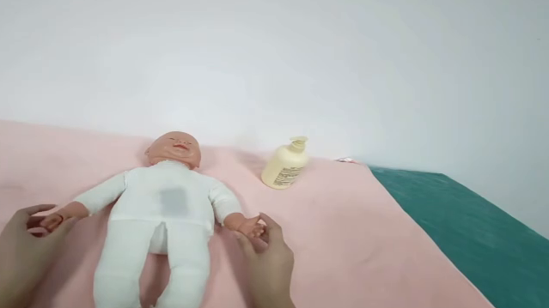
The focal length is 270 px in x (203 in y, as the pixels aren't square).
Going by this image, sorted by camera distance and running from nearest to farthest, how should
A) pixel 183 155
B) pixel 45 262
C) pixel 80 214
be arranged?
1. pixel 45 262
2. pixel 80 214
3. pixel 183 155

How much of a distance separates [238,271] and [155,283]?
11.6 cm

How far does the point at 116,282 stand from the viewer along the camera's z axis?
305 mm

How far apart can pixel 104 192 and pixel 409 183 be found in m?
0.811

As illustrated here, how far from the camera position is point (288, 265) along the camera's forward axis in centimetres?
40.2

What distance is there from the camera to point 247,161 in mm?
732

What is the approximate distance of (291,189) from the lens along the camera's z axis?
2.177 ft

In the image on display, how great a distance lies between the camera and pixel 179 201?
0.422m

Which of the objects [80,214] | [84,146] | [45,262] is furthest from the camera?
[84,146]

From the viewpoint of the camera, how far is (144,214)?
381 millimetres

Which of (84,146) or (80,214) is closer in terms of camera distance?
(80,214)

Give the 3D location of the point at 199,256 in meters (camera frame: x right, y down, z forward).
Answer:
(-0.102, 0.182, 0.370)

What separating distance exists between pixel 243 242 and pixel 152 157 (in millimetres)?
268

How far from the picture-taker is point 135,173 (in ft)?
1.536

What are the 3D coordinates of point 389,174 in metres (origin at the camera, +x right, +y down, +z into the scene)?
(0.325, 0.075, 0.912)

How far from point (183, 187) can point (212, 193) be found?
63 millimetres

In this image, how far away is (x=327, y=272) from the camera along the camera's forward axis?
482 mm

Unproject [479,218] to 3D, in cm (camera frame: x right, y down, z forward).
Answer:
(49.6, 20.6, 84.4)

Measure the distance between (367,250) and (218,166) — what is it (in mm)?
351

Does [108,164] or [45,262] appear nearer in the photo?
[45,262]

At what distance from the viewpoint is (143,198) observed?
0.405m

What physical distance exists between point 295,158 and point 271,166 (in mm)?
64

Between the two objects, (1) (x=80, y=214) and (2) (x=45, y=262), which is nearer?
(2) (x=45, y=262)
